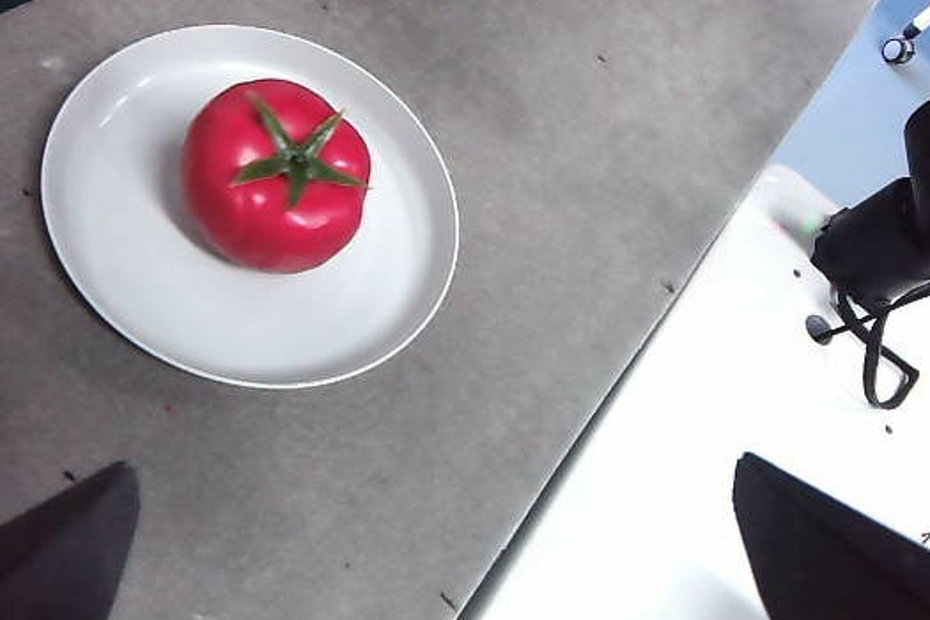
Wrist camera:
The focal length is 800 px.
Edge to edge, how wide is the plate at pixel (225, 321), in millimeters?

185 mm wide.

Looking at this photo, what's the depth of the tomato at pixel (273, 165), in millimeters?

328 mm or so.

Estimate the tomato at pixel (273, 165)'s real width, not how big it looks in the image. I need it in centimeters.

7.6 cm or so.

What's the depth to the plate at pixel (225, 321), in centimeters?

Its depth is about 35.0 cm.

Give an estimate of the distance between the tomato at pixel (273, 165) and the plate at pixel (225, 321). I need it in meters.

Approximately 0.073 m.

